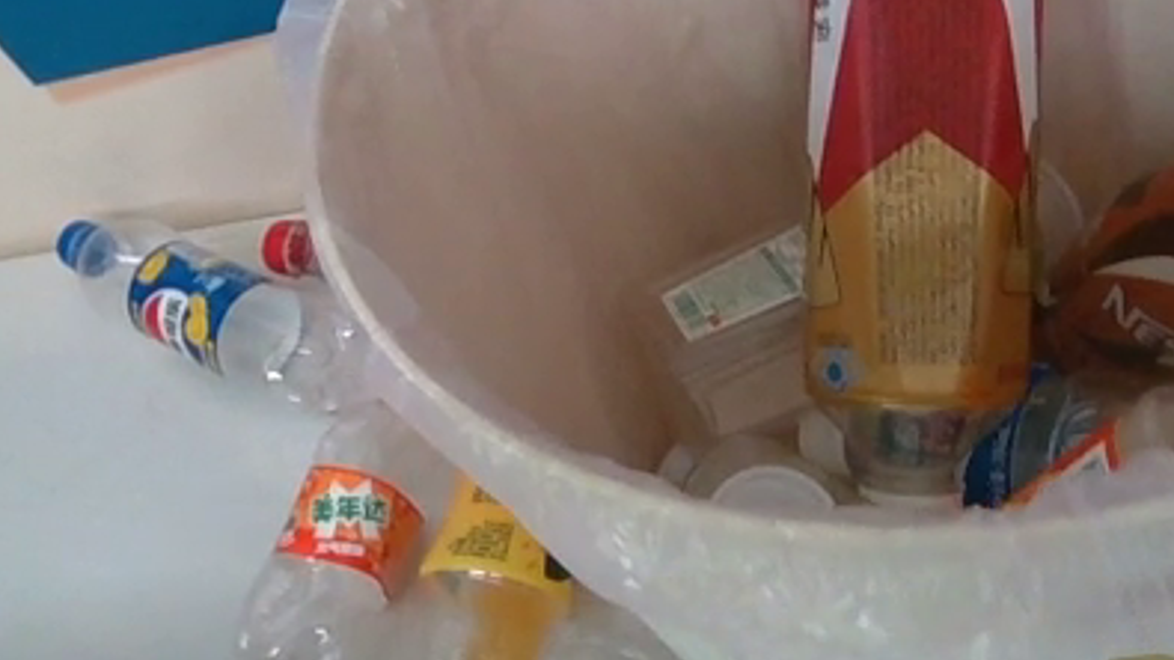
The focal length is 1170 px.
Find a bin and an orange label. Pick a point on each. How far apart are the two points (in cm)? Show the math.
Bin: pixel (539, 31), depth ≈ 35.5 cm
Orange label: pixel (355, 521), depth ≈ 49.7 cm
Offset across the image ≈ 19.1 cm
Depth offset = 49.7 - 35.5 = 14.2 cm
Straight-line distance = sqrt(offset across the image^2 + depth offset^2) = sqrt(19.1^2 + 14.2^2) = 23.8 cm
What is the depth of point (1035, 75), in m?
0.331
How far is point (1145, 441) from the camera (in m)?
0.285
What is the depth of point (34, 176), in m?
0.710
